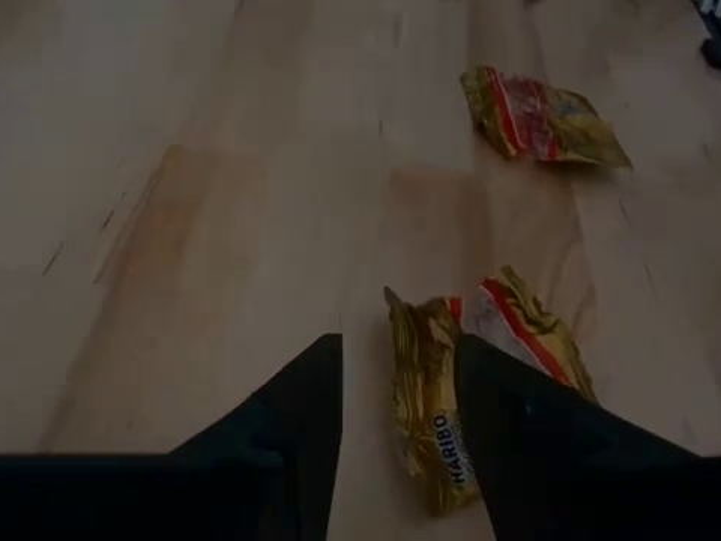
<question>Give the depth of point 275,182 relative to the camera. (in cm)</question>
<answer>Measured from the camera, point 275,182 is 20.7 centimeters away.</answer>
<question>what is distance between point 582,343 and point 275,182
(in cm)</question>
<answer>The direct distance between point 582,343 and point 275,182 works out to 14.1 centimeters.</answer>
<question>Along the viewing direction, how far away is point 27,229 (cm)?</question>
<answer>From the lens, point 27,229 is about 17.1 centimeters away.</answer>
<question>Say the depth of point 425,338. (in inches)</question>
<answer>Along the camera's viewing axis, point 425,338 is 6.4 inches out.</answer>
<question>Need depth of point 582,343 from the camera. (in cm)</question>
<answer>Point 582,343 has a depth from the camera of 19.2 centimeters.</answer>
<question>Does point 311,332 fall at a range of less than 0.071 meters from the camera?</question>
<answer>No.</answer>
